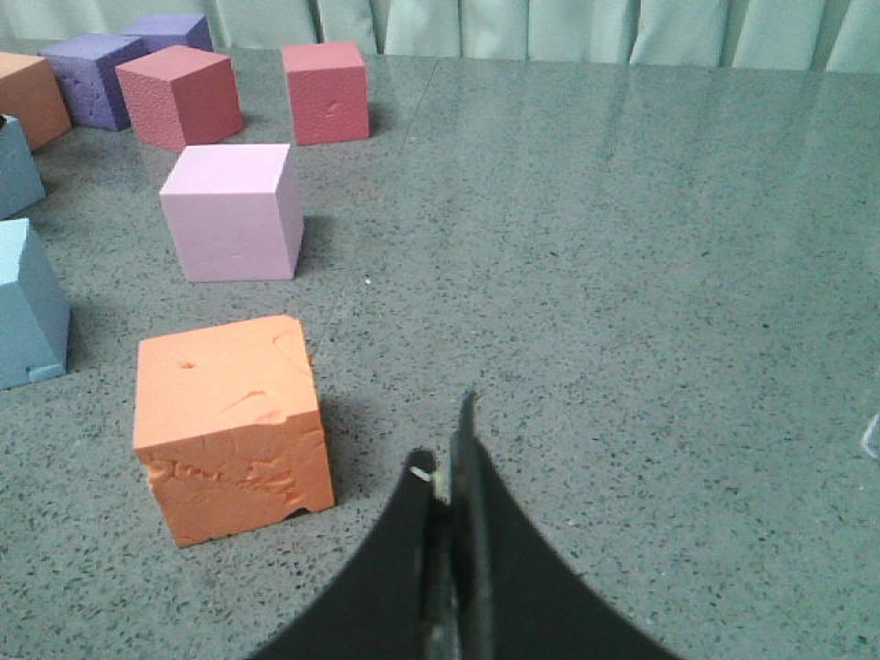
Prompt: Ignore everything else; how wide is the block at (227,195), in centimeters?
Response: 7.9 cm

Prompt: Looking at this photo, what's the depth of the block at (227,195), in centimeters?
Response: 36.9 cm

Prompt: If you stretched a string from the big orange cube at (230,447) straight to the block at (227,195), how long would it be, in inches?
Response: 6.8 in

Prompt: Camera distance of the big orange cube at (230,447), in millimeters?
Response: 243 mm

